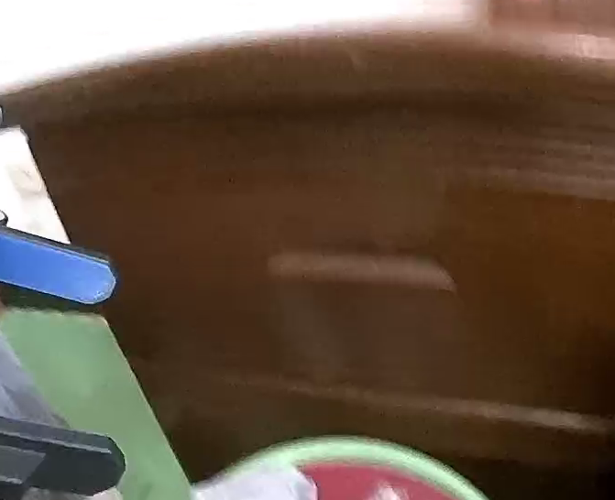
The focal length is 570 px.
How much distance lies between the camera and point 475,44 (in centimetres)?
17.0

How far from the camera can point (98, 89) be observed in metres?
0.231

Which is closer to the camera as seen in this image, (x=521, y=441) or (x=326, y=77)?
(x=326, y=77)

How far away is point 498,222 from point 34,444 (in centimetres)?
20.1

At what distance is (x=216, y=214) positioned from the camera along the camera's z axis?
0.284 m

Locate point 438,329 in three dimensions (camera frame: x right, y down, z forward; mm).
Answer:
(68, 39, 284)

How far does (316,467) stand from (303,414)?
0.121 ft

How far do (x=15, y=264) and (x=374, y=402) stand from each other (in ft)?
0.761

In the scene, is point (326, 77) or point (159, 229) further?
point (159, 229)

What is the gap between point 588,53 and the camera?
15.2 centimetres

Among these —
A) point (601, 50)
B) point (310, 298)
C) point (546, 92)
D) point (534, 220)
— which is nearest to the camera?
point (601, 50)

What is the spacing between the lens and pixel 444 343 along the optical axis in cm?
28.8

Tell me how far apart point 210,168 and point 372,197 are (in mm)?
78

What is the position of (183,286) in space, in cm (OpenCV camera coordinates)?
(-7.3, 2.0, 32.7)

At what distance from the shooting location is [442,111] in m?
0.214

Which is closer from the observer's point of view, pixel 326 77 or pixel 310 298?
pixel 326 77

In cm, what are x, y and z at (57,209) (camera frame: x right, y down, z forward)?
(-15.0, -3.0, 31.8)

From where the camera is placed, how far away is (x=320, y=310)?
30.4cm

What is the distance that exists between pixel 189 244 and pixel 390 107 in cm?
13.9

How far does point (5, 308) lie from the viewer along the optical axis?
3.249 feet

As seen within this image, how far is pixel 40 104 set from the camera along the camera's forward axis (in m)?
0.247

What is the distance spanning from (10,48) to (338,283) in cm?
66.4

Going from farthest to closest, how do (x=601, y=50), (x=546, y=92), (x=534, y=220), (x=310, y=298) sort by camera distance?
(x=310, y=298) → (x=534, y=220) → (x=546, y=92) → (x=601, y=50)
